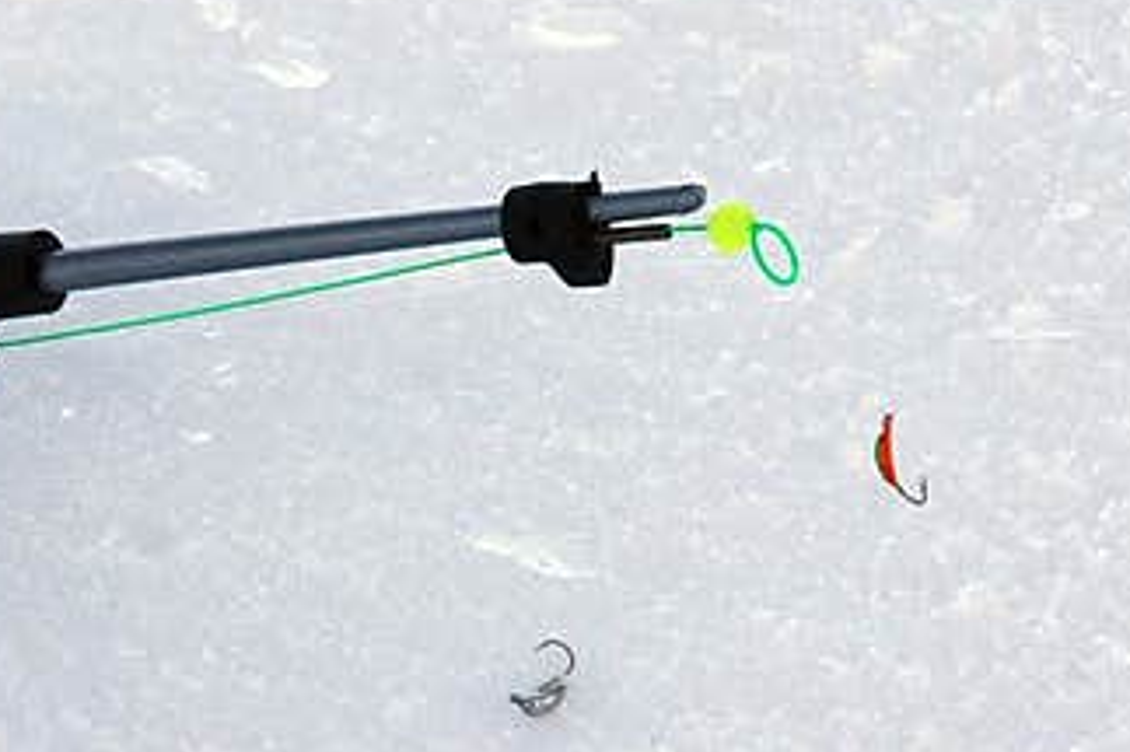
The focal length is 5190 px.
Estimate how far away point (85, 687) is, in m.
0.808
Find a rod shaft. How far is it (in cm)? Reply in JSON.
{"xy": [323, 239], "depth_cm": 78.5}
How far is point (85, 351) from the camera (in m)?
0.849
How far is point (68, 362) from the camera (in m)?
0.848
